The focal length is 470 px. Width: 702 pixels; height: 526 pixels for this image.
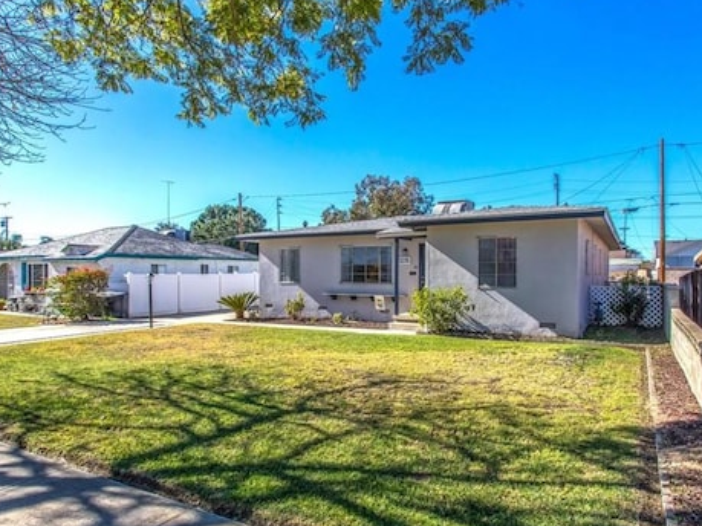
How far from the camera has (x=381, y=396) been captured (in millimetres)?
5963

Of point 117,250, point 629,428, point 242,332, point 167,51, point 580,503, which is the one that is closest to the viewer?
point 580,503

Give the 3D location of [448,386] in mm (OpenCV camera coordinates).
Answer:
(1385, 1740, 6479)

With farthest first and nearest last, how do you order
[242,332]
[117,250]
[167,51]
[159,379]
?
[117,250], [242,332], [159,379], [167,51]

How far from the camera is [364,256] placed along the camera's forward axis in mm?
15205

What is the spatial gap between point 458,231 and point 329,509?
33.1ft

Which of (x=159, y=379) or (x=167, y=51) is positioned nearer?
(x=167, y=51)

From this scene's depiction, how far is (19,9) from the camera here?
5.13 meters

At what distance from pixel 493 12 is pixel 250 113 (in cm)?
320

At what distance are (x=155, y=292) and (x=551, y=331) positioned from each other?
15.4 meters

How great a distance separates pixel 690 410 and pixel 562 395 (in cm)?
137

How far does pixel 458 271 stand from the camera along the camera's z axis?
1240cm

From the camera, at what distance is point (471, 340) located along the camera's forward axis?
35.8 ft

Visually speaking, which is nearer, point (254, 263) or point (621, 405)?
point (621, 405)

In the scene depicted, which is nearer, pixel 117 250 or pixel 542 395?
pixel 542 395

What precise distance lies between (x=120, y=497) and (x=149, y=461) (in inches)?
23.4

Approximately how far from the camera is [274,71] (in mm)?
6008

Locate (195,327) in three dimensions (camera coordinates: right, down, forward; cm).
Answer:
(-465, 197, 1415)

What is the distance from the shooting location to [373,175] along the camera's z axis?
37435mm

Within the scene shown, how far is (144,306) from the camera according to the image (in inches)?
757

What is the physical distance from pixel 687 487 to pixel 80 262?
75.7ft

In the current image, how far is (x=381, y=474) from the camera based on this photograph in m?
3.62

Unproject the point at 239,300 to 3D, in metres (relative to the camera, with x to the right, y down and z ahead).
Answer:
(-3.90, 1.35, 16.62)
